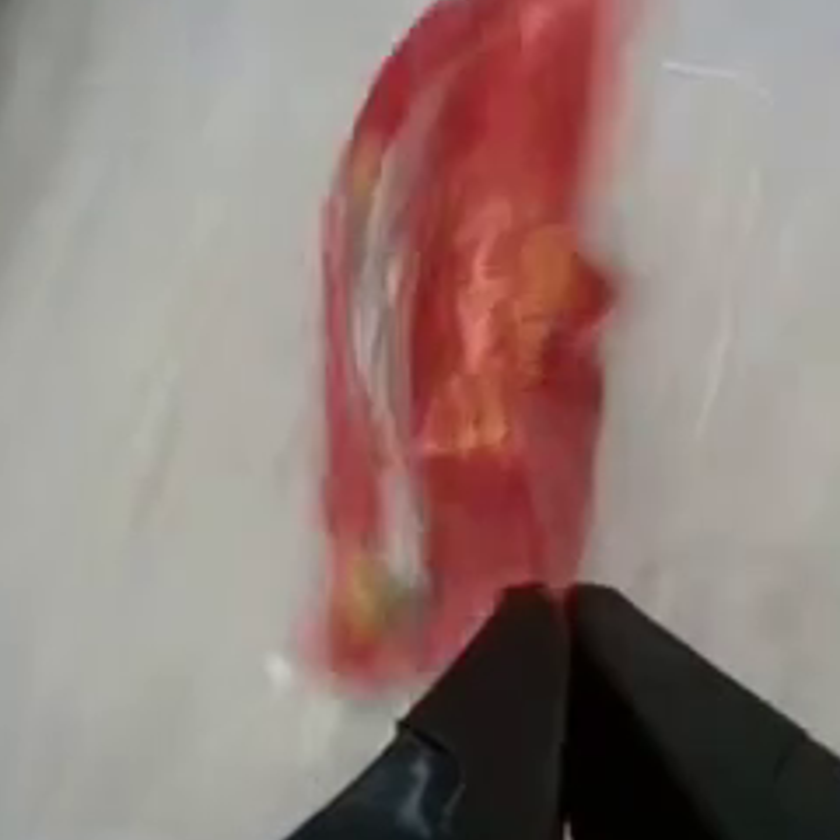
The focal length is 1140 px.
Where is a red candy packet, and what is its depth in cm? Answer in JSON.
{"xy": [498, 491], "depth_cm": 14.8}
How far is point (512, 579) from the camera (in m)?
0.148
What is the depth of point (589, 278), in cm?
16.5
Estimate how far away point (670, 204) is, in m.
0.169
